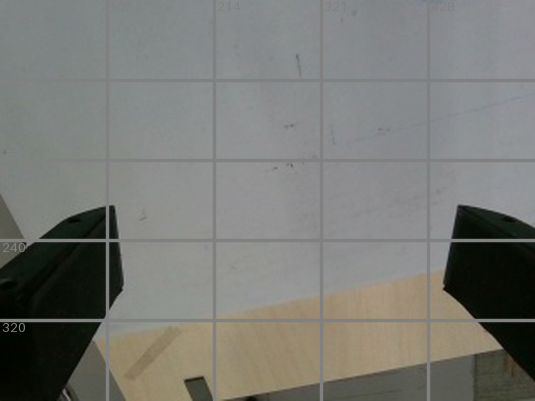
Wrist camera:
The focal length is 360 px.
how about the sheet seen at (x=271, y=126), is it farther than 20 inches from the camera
no
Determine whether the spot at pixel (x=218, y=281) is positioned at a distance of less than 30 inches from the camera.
yes
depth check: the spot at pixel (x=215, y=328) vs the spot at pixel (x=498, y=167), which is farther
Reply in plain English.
The farther one is the spot at pixel (x=215, y=328).
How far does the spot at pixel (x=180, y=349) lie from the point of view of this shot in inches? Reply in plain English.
It's 13.7 inches away.
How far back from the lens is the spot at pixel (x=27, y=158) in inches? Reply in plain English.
Somewhere near 10.0 inches.
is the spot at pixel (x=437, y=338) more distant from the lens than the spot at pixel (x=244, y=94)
yes
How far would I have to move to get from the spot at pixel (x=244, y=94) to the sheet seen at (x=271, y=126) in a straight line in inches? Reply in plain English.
roughly 1.1 inches
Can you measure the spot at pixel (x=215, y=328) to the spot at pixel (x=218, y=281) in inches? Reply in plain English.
About 2.7 inches apart.
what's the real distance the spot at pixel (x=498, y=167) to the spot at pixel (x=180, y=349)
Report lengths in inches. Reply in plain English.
Best guess: 12.3 inches.
